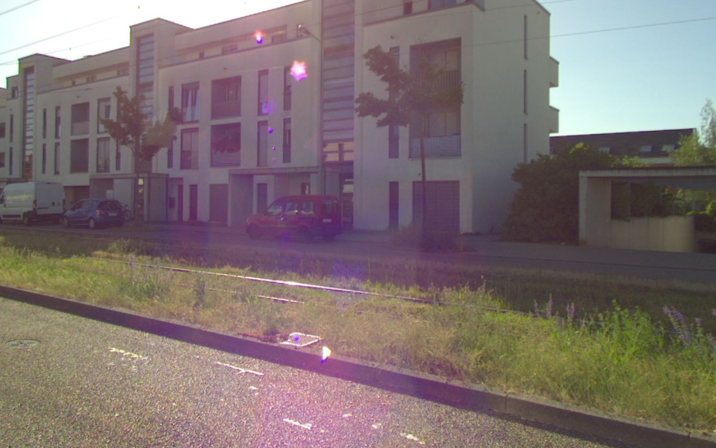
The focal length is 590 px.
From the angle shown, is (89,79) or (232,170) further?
(89,79)

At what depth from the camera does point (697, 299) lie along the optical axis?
32.4 feet

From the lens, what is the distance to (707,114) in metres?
54.7

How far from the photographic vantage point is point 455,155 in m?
26.9

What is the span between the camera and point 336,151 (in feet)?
105

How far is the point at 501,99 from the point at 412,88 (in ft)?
37.1

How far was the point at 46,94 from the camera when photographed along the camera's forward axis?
44.2 m

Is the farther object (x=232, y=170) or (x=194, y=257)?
(x=232, y=170)

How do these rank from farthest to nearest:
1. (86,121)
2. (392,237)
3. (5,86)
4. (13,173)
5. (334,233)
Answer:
(5,86)
(13,173)
(86,121)
(392,237)
(334,233)

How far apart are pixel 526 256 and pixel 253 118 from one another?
19.2m

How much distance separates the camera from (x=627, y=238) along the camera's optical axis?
25.6 m

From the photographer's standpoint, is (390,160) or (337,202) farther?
(390,160)

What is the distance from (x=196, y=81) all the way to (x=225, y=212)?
819 cm

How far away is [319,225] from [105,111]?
2663 cm

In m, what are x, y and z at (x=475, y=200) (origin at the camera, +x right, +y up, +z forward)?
(4.97, 1.02, 26.51)

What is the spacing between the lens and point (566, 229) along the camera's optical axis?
2337 centimetres

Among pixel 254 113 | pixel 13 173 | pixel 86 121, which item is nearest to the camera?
pixel 254 113

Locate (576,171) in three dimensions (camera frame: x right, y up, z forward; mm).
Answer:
(8293, 2007, 24142)

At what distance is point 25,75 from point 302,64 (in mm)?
30248

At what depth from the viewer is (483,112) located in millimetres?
27349

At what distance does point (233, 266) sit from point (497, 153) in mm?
18576

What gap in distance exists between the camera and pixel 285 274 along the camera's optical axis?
1175 cm

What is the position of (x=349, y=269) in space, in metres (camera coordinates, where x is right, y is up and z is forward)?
(-0.20, -0.96, 13.00)
